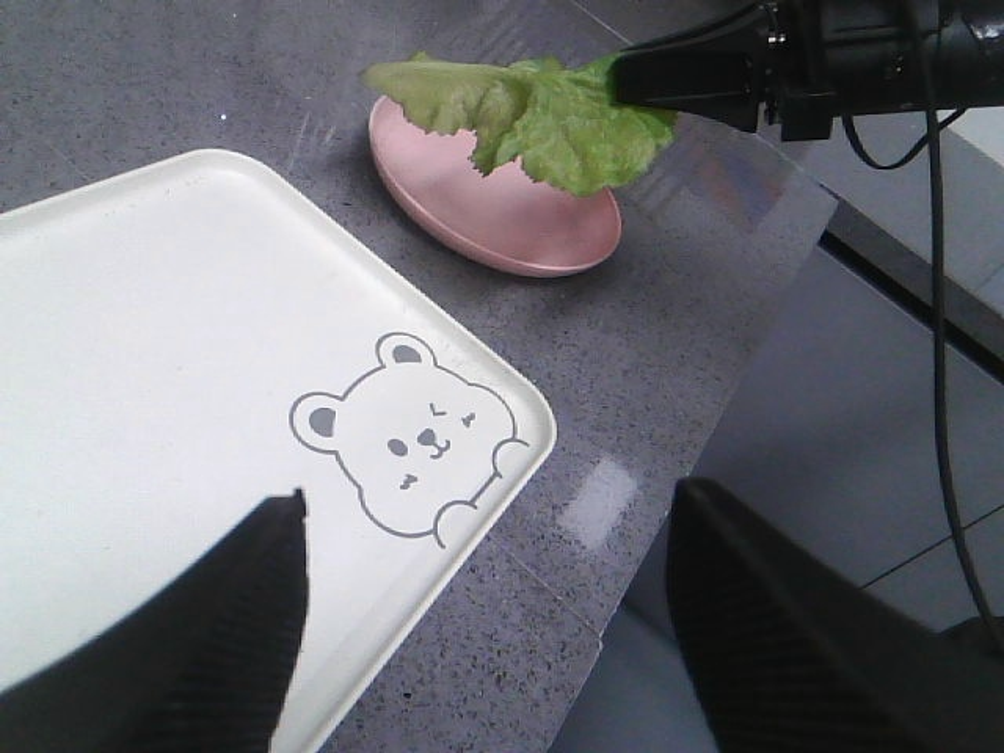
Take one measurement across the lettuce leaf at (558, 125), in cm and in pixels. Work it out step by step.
Real size: about 13.9 cm
Opposite edges: (416, 124), (671, 126)
Apparent size = sqrt((671 - 416)^2 + (126 - 124)^2) = 255 px
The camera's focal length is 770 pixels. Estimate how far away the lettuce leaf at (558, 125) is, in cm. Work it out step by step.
Distance = focal length * real size / apparent size = 770 * 13.9 / 255 = 42.0 cm
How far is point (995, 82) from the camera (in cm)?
34.2
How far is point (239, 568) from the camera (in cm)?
9.1
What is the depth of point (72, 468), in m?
0.307
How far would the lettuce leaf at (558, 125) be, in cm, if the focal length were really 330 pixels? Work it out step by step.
Distance = focal length * real size / apparent size = 330 * 13.9 / 255 = 18.0 cm
